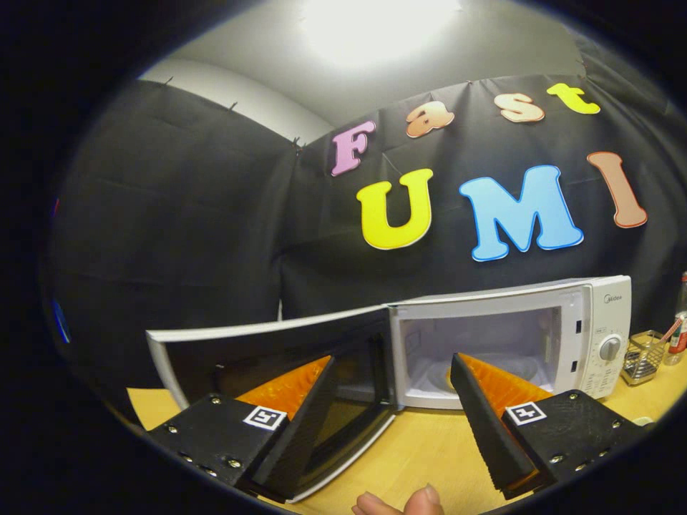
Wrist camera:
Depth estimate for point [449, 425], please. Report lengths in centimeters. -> About 24.3 cm.
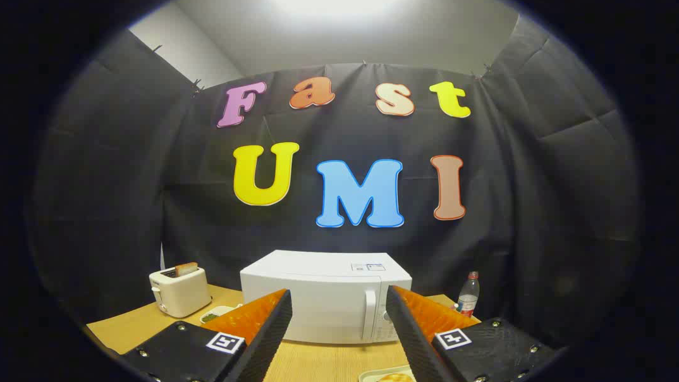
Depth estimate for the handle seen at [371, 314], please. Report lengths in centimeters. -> About 36.1 cm.
